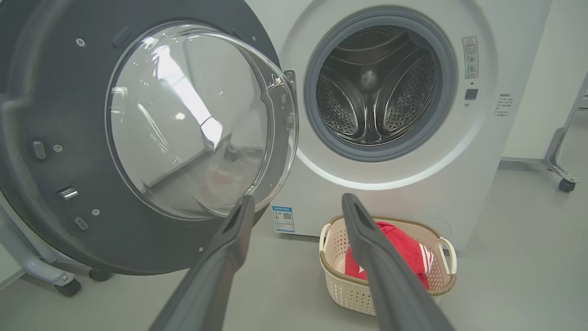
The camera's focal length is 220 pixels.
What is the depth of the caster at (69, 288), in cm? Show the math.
Actual size ≈ 4.8 cm
Edge pixels: (59, 292), (80, 285)
Size in pixels = √((80 - 59)² + (292 - 285)²) = 22 px
Distance = focal length × actual size / size in pixels = 220 × 4.8 / 22 = 48.0 cm
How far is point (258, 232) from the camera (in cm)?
73.9
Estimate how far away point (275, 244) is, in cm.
70.0
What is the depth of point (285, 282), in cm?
58.9
